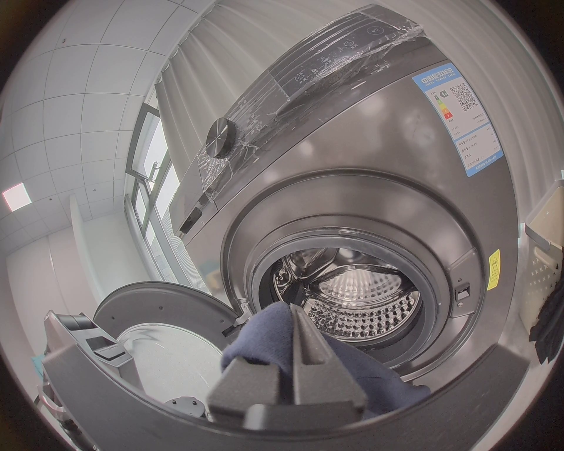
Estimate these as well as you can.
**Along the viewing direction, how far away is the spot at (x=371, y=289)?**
The spot at (x=371, y=289) sits 468 mm from the camera.

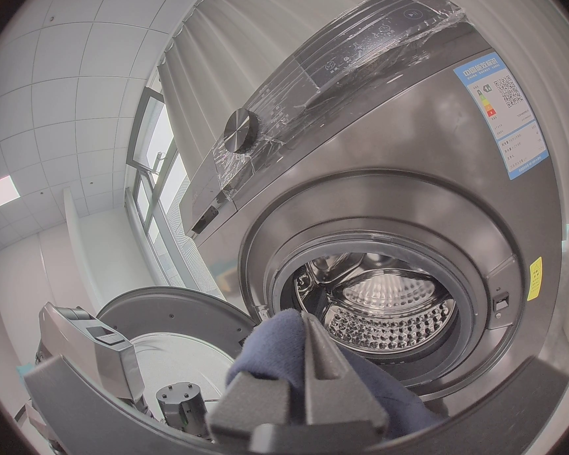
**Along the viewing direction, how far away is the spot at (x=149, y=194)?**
The spot at (x=149, y=194) sits 2445 mm from the camera.

